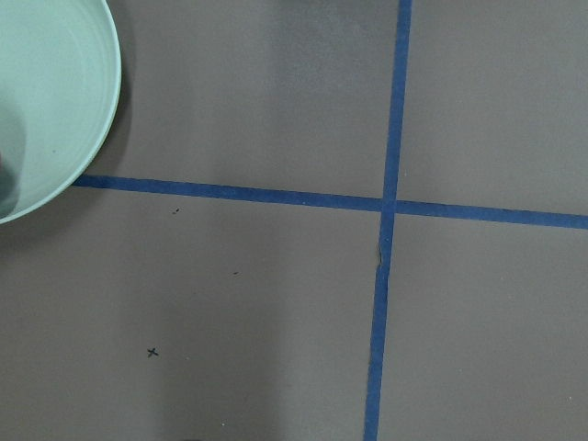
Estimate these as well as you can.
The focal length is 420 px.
What distance is the point at [329, 265] from the camera at? Reply in plain English.
In this image, the depth of the point at [329, 265] is roughly 31.9cm.

How far away from the viewer does the point at [494, 150] sit? Reply in plain English.
The z-distance from the camera to the point at [494, 150] is 32.1cm.

Estimate the true distance between the point at [270, 229] and the point at [559, 149]. Reply in plain English.
The segment joining the point at [270, 229] and the point at [559, 149] has a length of 22.7cm.

